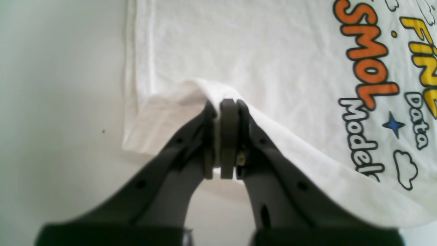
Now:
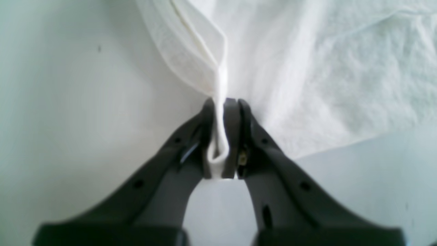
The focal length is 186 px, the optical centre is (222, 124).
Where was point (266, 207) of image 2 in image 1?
on the gripper
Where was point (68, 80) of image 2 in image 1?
[67, 157]
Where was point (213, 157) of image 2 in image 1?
moved
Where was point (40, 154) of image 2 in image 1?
[30, 212]
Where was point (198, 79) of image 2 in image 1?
hidden
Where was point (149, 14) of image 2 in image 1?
[143, 124]
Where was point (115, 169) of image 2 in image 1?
hidden
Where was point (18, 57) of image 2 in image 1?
[25, 127]
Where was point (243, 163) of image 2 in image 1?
on the gripper
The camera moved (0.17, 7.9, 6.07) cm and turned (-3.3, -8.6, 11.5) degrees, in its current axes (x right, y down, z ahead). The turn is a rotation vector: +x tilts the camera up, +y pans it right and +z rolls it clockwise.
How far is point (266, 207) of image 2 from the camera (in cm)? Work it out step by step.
Match in image 1: it moves with the camera, so can't triangulate
Depth by eye ≈ 7.8 cm
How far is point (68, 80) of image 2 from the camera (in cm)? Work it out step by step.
Match in image 1: (67, 157)
Lens distortion: small
Corrected for the turn = (67, 157) rotated by (3.3, 8.6, -11.5) degrees = (118, 168)
Parallax in y = 168 − 80 = 88 px
Pixels from centre = 168 − 124 = 44 px
Depth = (focal length × move down − pixels from centre × move ahead) / parallax = (186 × 7.9 − 44 × 6.07) / 88 = (1469.4 − 267.08) / 88 = 1202.32 / 88 = 13.7 cm
